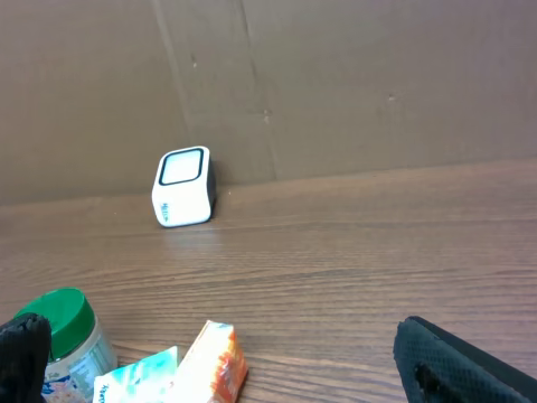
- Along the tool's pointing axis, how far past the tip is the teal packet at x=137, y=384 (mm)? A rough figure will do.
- 123 millimeters
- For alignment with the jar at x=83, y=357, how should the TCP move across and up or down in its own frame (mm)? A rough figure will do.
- left by 112 millimeters / down by 158 millimeters
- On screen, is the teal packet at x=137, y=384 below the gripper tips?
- yes
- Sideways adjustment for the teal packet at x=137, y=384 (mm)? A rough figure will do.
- left by 69 millimeters
